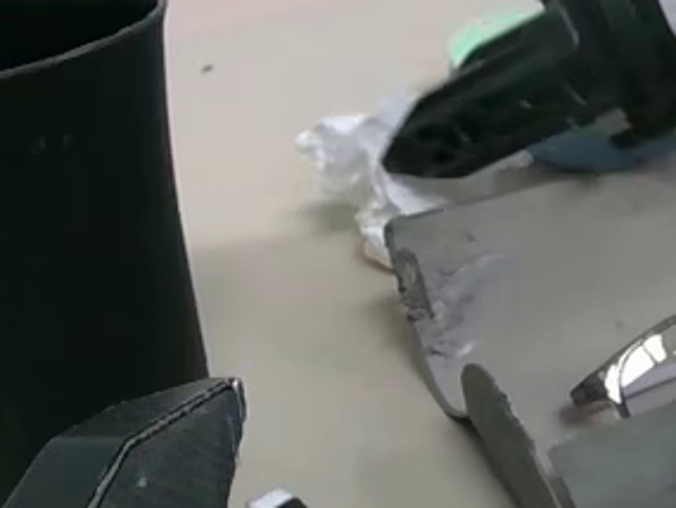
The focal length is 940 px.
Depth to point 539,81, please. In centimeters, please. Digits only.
26.0
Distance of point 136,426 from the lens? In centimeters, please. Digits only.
8.1
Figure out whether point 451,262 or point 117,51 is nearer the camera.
point 117,51
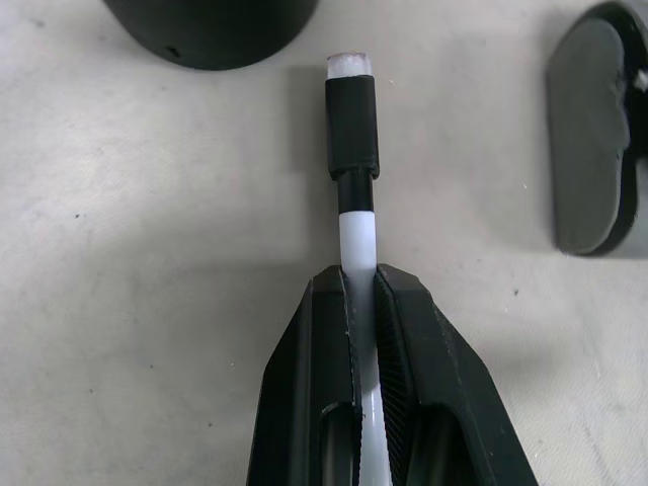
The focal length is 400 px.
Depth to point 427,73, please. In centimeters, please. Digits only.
11.8
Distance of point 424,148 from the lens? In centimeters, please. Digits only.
11.5
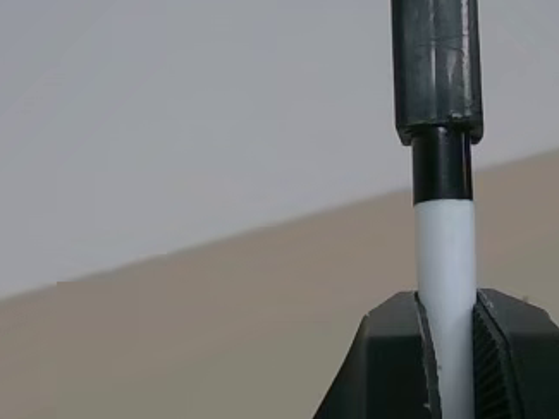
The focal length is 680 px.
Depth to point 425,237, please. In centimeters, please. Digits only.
9.7
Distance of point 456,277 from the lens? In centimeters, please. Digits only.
9.3
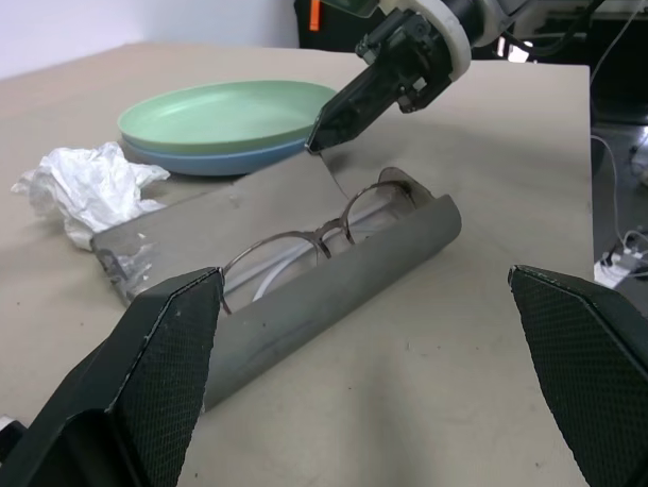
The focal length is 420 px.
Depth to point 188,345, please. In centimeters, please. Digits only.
8.1
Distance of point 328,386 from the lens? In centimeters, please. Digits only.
17.3
